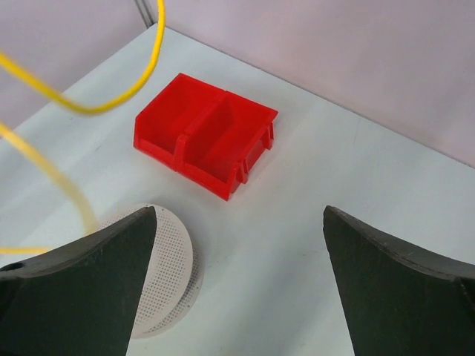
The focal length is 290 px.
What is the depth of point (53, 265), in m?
0.08
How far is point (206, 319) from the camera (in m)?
0.44
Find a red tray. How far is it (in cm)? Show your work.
Position in the image: (208, 133)
Endpoints: (180, 173), (227, 91)
Apparent span = √((227 - 180)² + (173 - 91)²) = 95 px
Real span ≈ 18.2 cm
Depth = focal length × real span / apparent span = 290 × 18.2 / 95 = 55.6 cm
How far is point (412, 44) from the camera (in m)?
0.43
